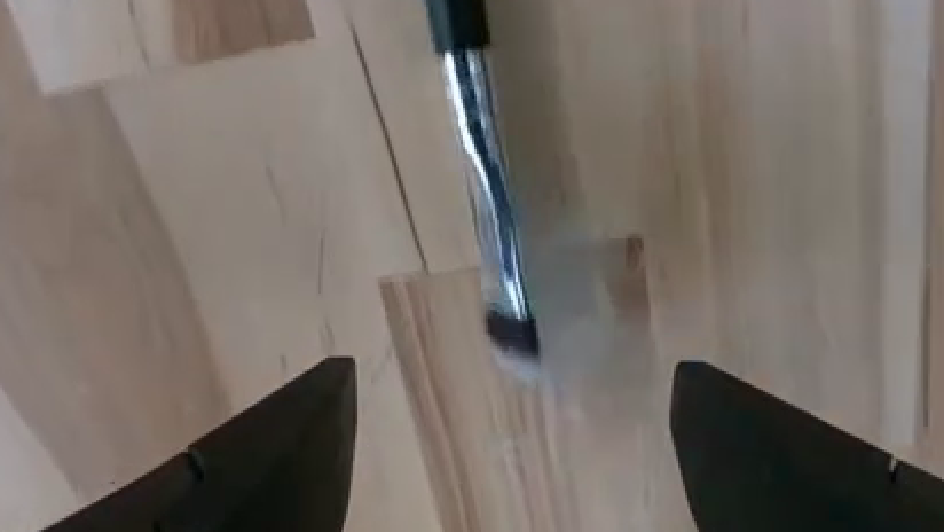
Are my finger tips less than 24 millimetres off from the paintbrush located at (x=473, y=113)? nope
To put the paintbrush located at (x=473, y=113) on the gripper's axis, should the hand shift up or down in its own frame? up
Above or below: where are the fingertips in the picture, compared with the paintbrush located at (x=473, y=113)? below
